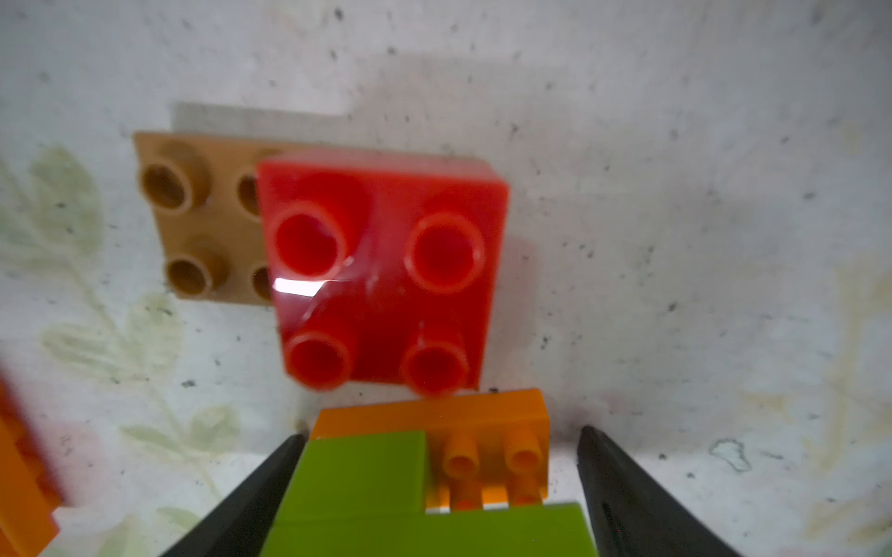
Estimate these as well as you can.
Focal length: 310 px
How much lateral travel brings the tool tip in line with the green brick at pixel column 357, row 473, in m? Left by 0.019 m
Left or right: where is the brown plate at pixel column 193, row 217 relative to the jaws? Left
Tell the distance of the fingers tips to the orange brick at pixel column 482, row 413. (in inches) About 0.9 in
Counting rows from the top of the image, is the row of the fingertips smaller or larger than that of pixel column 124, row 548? Smaller
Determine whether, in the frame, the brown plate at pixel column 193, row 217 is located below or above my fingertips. Above
